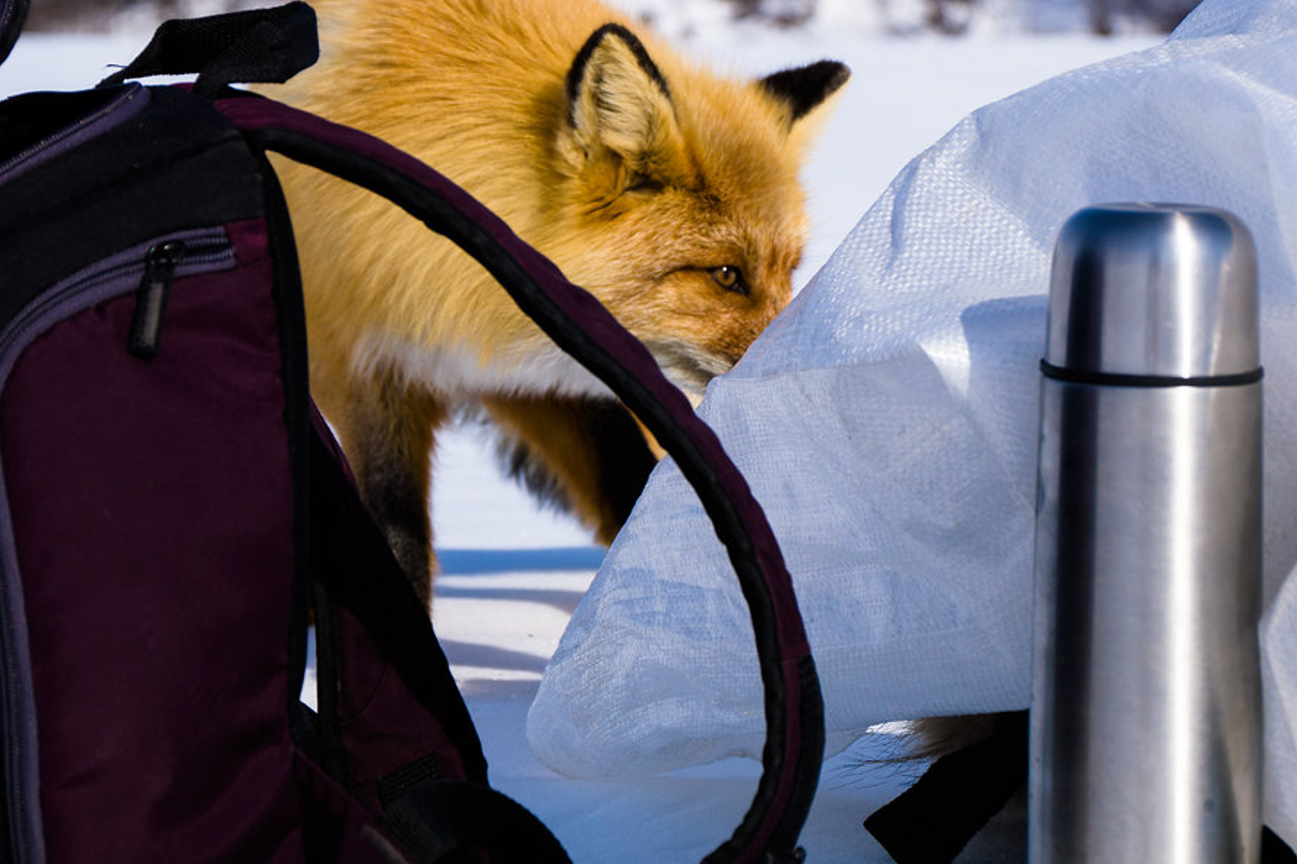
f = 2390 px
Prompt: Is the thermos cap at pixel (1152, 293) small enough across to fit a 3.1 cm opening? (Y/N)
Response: N

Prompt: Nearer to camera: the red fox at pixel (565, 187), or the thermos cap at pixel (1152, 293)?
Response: The thermos cap, it seems.

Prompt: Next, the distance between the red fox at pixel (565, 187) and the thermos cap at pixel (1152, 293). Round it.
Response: roughly 23 in

